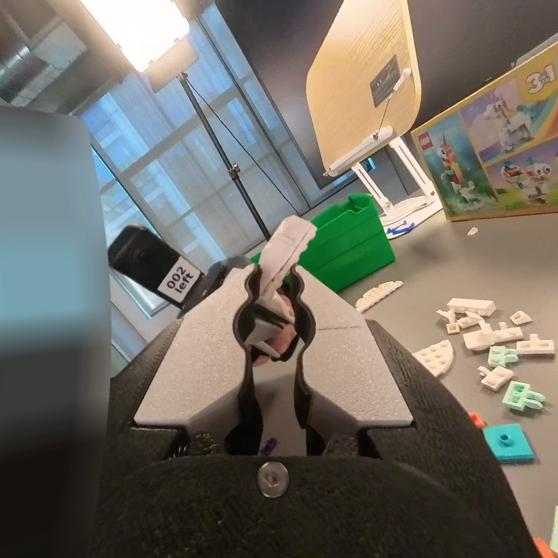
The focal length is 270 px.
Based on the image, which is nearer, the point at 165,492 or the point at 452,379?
the point at 165,492

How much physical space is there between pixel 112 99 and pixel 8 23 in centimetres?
94.1

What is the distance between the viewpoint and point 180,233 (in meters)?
3.020

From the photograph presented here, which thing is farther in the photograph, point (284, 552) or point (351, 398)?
point (351, 398)

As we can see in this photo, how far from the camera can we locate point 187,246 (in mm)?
3056

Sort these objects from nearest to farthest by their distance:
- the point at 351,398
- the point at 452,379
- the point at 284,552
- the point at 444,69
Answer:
the point at 284,552 → the point at 351,398 → the point at 452,379 → the point at 444,69

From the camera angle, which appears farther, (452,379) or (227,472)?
(452,379)

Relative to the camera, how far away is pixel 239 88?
2.700 meters

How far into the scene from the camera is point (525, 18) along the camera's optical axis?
130.2 centimetres

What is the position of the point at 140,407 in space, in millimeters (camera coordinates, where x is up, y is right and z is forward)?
(-32, -34, 65)

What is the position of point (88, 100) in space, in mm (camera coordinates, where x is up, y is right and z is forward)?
(1693, -1828, 2653)

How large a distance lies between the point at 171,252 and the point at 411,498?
0.830ft

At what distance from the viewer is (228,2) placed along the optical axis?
1.285 meters

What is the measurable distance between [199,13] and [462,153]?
84.9cm

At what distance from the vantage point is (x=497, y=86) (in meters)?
0.265

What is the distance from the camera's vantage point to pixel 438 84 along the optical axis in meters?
1.369

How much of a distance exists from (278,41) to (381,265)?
1.432 metres

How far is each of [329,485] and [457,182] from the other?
419 millimetres

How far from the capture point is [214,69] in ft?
8.736

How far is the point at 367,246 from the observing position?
1.313 feet

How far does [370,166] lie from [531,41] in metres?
1.545

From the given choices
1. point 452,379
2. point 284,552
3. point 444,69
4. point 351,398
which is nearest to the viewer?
point 284,552

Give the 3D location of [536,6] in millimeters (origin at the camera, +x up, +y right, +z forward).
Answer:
(1212, 1150, 1291)
